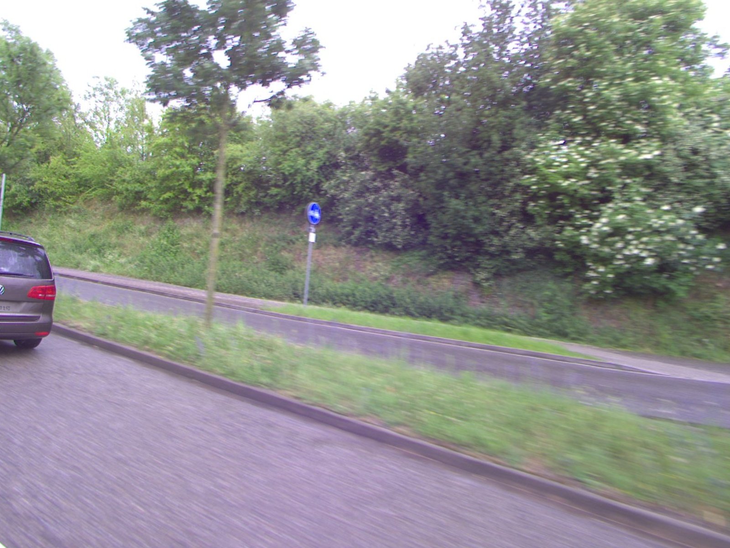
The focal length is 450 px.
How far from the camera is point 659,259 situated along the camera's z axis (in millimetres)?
12723

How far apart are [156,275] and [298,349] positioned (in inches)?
594

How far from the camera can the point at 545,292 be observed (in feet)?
46.6

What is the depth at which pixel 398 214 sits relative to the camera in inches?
639

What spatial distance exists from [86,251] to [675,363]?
25.6 metres

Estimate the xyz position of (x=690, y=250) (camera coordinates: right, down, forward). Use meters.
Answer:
(8.81, -0.59, 12.67)

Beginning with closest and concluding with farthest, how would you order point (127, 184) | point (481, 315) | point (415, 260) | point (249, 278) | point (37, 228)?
point (481, 315)
point (415, 260)
point (249, 278)
point (127, 184)
point (37, 228)

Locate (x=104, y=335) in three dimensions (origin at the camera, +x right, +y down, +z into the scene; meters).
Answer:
(-4.50, 1.03, 7.54)

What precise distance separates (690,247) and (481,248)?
18.1 ft

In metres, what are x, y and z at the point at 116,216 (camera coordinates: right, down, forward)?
(-13.95, -3.11, 24.69)

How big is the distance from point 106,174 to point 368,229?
1678 centimetres

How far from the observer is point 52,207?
84.7 feet

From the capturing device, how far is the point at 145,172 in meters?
23.1

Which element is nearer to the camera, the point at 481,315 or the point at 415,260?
the point at 481,315

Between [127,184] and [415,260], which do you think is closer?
[415,260]

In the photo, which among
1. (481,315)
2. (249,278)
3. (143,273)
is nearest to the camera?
(481,315)

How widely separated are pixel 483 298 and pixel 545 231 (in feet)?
8.99

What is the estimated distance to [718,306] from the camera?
1230 cm

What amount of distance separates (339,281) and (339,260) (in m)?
0.85

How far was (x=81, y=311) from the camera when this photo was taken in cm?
872

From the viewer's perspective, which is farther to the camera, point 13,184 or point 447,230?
point 13,184

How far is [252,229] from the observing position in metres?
20.3

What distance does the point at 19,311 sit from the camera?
205 inches
